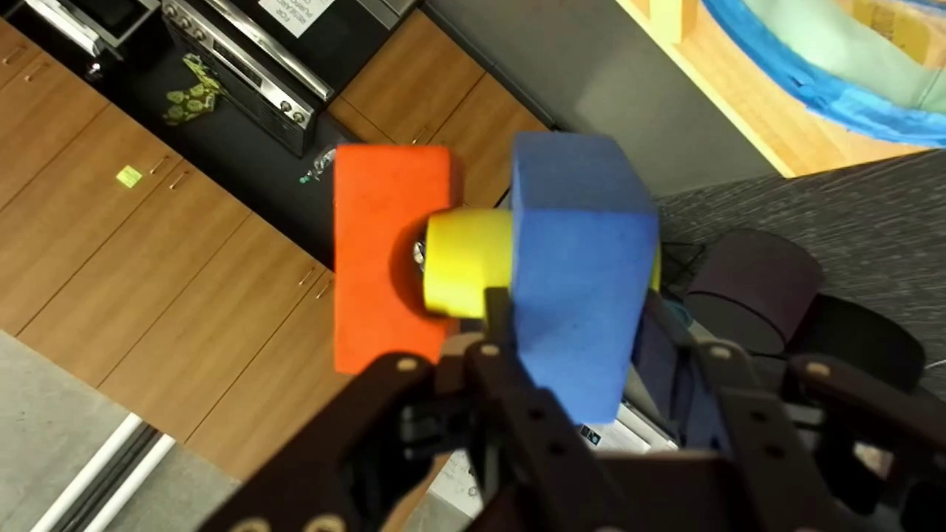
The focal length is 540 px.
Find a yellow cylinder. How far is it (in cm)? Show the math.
Position in the image: (468, 261)
Endpoints: (467, 207), (467, 317)
Span in pixels = 317 - 207 = 110 px
True span ~ 3.5 cm
Depth = focal length * true span / span in pixels = 540 * 3.5 / 110 = 17.2 cm
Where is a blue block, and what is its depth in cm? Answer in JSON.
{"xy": [584, 274], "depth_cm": 14.8}
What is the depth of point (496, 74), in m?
2.783
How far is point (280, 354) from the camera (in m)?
2.645
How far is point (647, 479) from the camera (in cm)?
8.9
